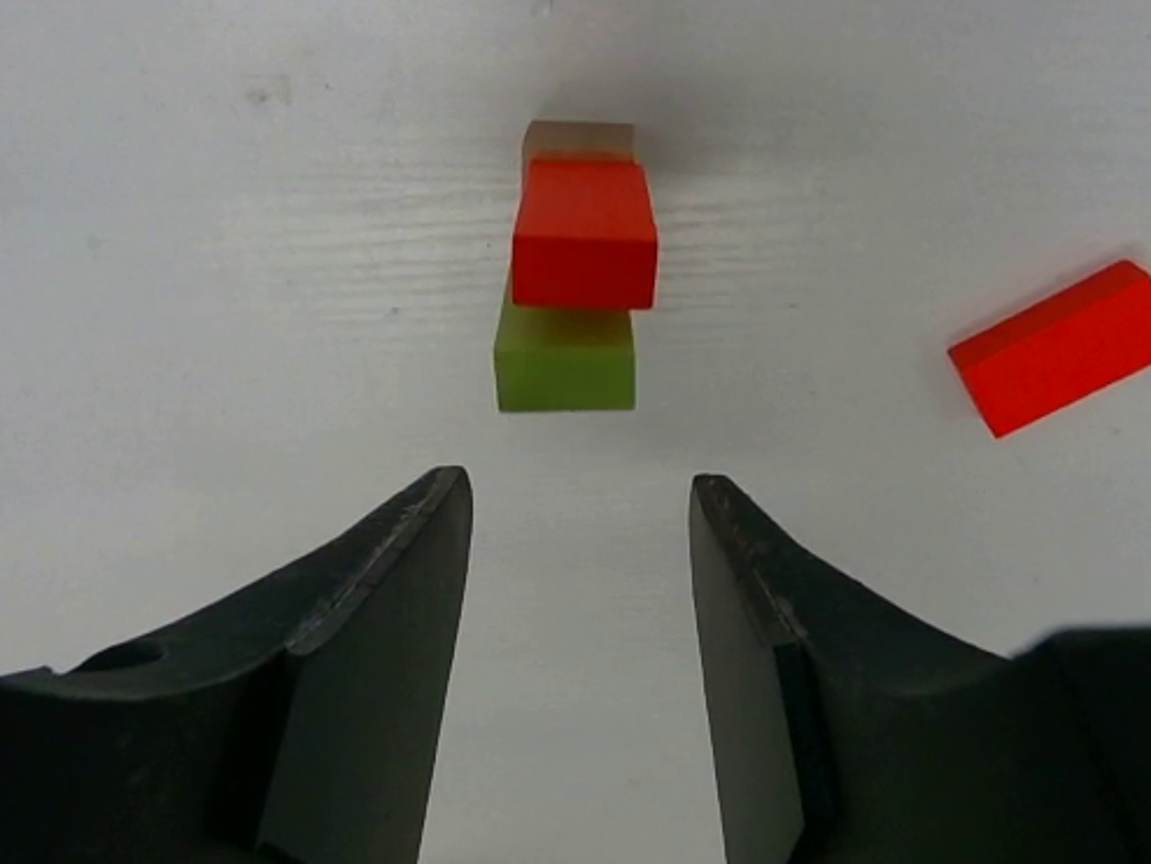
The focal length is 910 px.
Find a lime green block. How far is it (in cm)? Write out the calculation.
Location: (558, 359)
Edges: (495, 351), (632, 351)
Apparent size = 632 - 495 = 137 px
Real size ~ 2.4 cm
Depth = focal length * real size / apparent size = 910 * 2.4 / 137 = 15.9 cm
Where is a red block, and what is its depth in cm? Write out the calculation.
Location: (1100, 331)
Edges: (1043, 302), (1089, 394)
Apparent size = sqrt((1089 - 1043)**2 + (394 - 302)**2) = 103 px
Real size ~ 2.6 cm
Depth = focal length * real size / apparent size = 910 * 2.6 / 103 = 23.0 cm
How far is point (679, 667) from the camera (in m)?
0.297
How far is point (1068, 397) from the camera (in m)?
0.234
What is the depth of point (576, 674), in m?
0.299
